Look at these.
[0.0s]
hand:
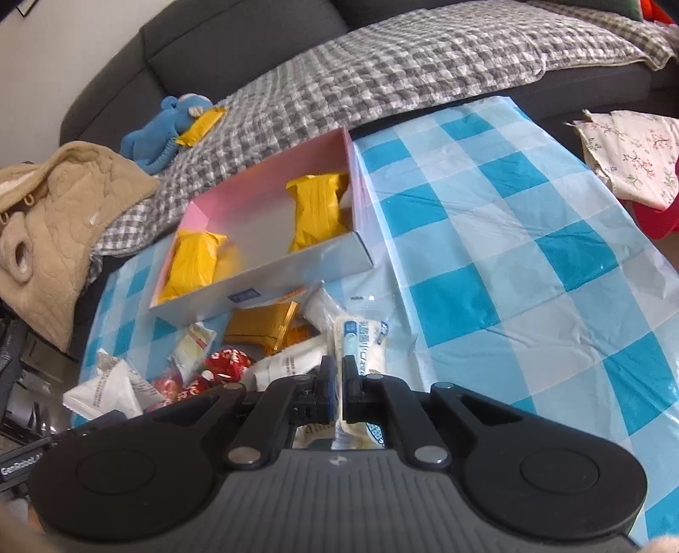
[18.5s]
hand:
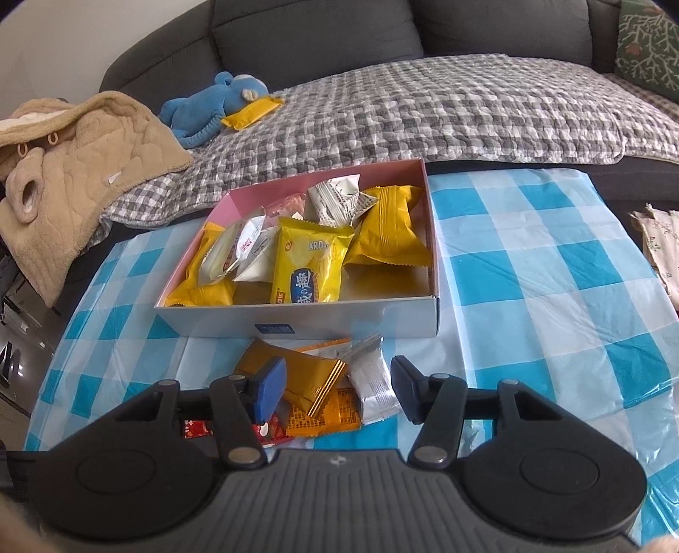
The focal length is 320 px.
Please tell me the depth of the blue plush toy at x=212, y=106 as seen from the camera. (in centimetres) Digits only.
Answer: 61.4
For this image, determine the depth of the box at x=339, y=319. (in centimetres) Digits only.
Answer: 22.5
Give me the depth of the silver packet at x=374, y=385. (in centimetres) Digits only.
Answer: 19.2
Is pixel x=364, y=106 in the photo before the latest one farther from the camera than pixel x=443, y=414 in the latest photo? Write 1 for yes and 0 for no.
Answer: 1
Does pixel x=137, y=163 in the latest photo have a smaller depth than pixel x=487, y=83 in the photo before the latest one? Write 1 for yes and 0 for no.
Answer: 0
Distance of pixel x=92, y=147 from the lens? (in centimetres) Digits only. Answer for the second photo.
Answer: 57.7
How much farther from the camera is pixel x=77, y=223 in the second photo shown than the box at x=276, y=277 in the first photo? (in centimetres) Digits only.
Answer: 23.8
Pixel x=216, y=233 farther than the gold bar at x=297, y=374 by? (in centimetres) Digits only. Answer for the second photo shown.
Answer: 11.3
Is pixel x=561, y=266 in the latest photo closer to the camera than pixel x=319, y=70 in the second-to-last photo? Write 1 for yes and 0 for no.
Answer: 1
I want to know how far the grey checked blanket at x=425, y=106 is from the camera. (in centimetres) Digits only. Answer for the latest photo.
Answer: 36.8
